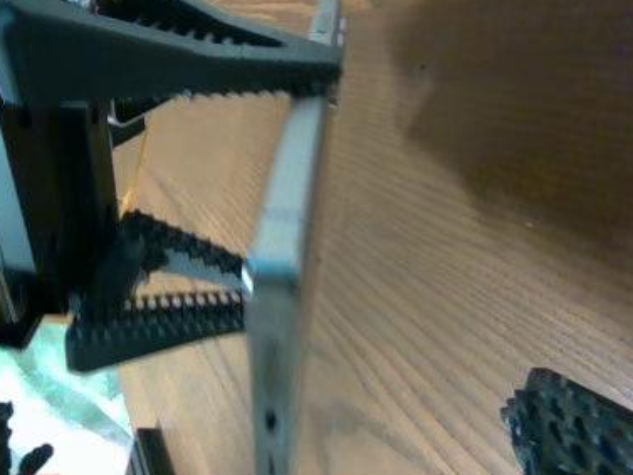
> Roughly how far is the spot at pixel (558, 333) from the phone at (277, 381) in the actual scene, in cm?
11.7 centimeters
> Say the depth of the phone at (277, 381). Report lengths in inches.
3.9 inches
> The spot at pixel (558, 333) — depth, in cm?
18.3 centimeters
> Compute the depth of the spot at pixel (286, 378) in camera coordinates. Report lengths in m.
0.100 meters
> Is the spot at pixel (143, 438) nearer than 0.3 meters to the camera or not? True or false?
False
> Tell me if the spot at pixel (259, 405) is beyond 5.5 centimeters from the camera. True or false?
True
